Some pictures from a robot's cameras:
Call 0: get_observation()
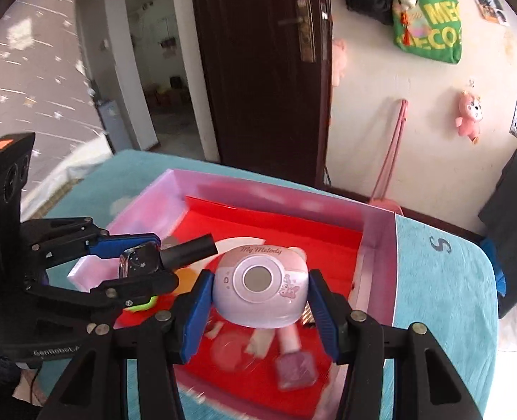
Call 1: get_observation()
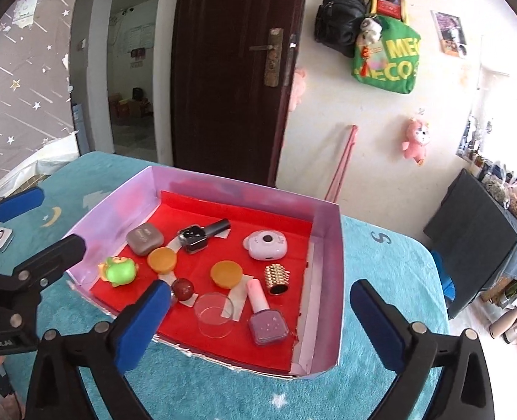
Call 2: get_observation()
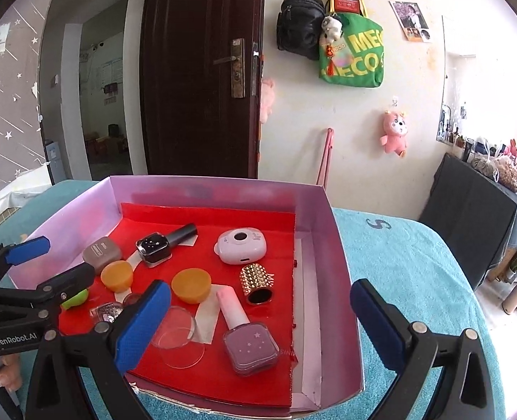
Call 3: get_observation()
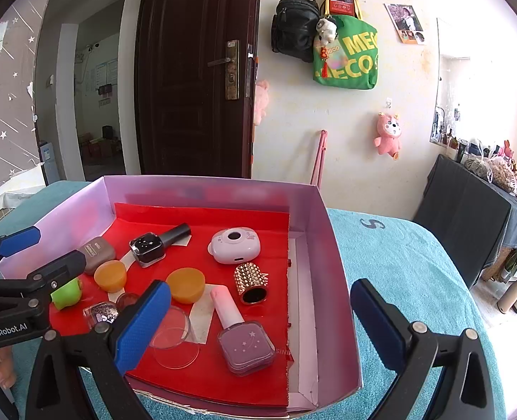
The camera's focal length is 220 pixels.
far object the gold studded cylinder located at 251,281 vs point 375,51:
Point 375,51
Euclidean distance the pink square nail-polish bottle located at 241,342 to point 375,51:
114.7 centimetres
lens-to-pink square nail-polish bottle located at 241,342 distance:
12.7 centimetres
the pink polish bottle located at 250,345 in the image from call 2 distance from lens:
12.7 centimetres
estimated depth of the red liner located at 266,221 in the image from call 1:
32.1 centimetres
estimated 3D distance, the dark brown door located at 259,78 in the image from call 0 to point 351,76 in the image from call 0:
44.8 centimetres
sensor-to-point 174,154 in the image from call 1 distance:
142.1 centimetres
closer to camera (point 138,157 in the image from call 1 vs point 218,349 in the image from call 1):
Point 218,349 in the image from call 1
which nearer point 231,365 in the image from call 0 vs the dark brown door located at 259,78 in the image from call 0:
Point 231,365 in the image from call 0
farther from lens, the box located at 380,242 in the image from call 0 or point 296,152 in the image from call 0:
Point 296,152 in the image from call 0
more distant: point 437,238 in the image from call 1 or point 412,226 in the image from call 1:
Point 412,226 in the image from call 1
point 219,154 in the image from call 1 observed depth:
115.1 centimetres
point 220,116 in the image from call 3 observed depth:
85.0 centimetres
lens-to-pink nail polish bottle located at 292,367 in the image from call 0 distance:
14.7 centimetres
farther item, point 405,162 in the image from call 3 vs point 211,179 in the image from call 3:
Point 405,162 in the image from call 3
